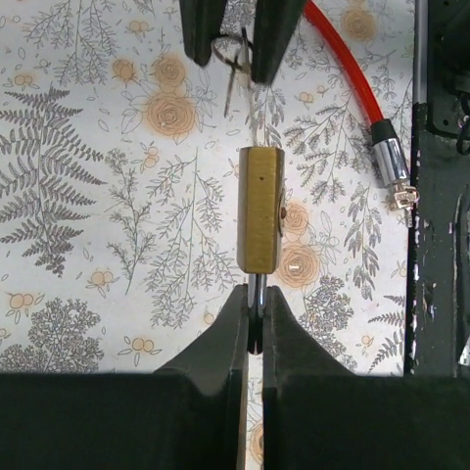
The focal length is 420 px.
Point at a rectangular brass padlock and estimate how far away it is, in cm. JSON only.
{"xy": [260, 159], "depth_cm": 10.3}
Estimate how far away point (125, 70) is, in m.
0.367
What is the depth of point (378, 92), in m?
0.421
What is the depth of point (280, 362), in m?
0.081
